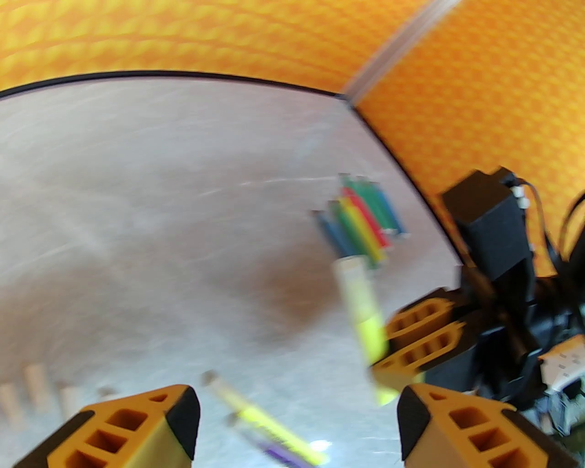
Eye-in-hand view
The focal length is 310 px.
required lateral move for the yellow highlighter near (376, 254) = right
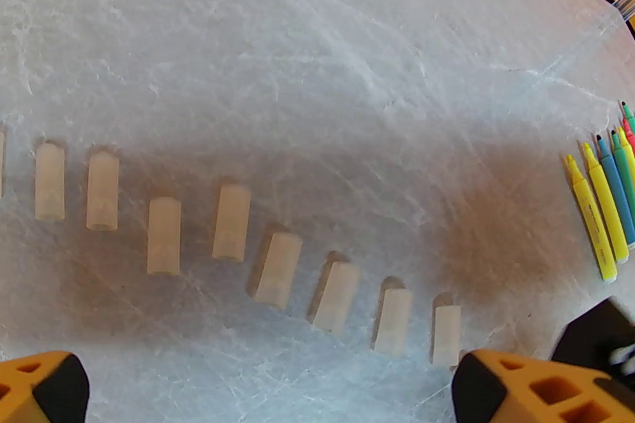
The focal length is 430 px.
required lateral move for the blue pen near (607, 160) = right
